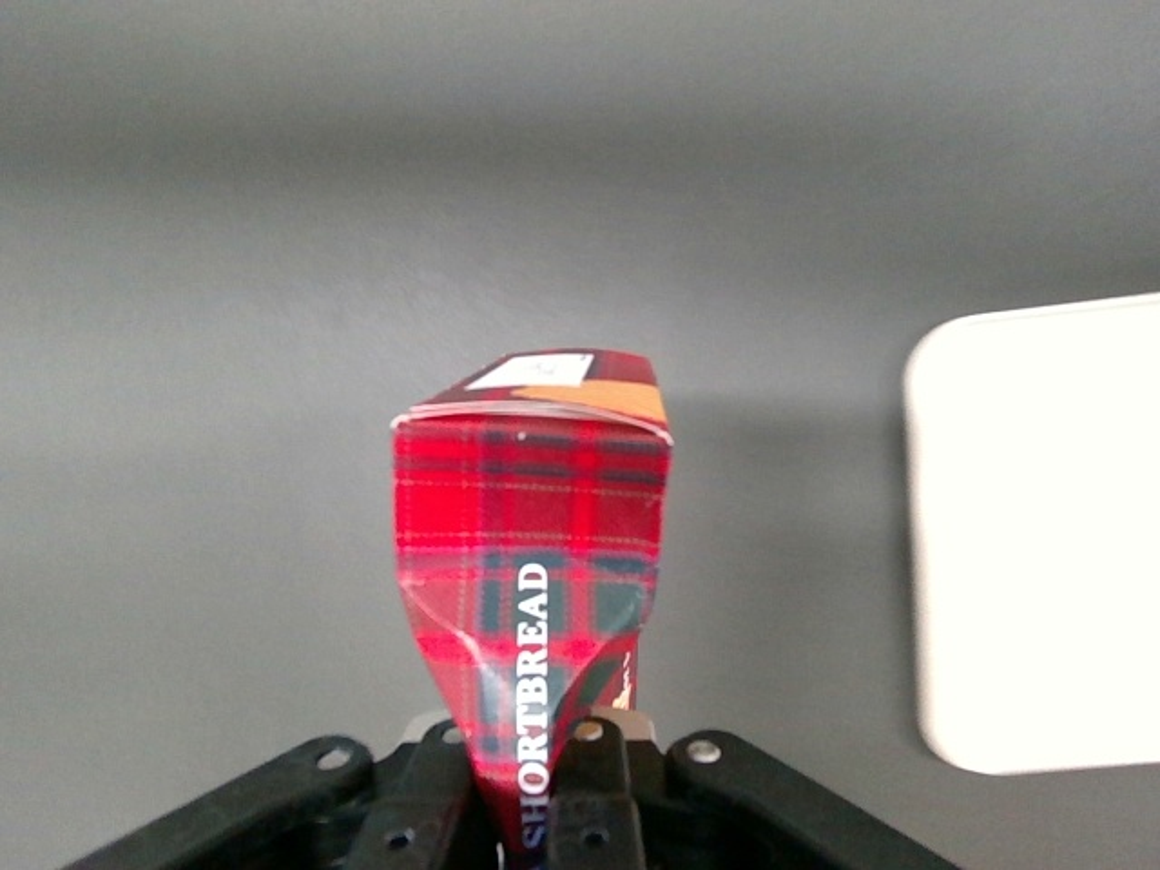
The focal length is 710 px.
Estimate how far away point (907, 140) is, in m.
0.371
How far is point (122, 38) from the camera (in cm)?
38.3
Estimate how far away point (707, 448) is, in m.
0.398
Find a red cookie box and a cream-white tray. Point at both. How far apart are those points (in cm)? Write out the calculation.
Red cookie box: pixel (533, 542), depth ≈ 9.9 cm
Cream-white tray: pixel (1044, 526), depth ≈ 39.0 cm
Difference across the image ≈ 26.6 cm
Depth difference = 39.0 − 9.9 = 29.1 cm
Distance = √(difference across the image² + depth difference²) = √(26.6² + 29.1²) = 39.4 cm
